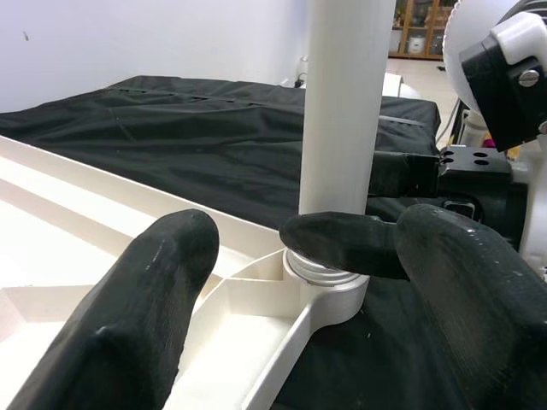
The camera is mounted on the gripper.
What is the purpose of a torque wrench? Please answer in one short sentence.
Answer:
A torque wrench is used to tighten a fastener to a specified torque.
Judging from the image, how far is pixel (13,127) from the spot at pixel (329,281)?
Answer:
Somewhere around 20.3 inches.
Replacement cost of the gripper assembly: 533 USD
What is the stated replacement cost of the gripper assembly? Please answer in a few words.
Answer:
533 USD
Does the camera see pixel (13,127) from a shorter distance than pixel (408,384)? Return a boolean.
Answer:
False
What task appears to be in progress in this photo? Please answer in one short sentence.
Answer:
A white pole appears to be being fitted into a socket on a white plastic piece.
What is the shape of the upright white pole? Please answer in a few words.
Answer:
A straight cylinder
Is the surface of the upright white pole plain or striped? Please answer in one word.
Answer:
Plain
